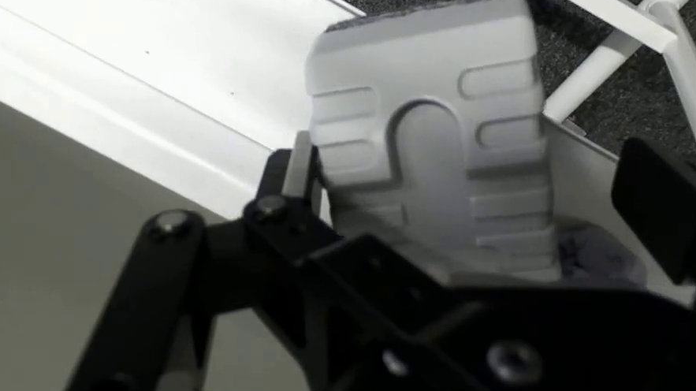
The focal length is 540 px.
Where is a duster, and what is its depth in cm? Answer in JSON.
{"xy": [429, 71], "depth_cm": 14.2}
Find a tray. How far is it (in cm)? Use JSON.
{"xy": [186, 27], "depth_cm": 19.3}
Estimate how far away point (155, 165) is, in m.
0.210
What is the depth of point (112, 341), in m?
0.089
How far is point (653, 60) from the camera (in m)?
0.826
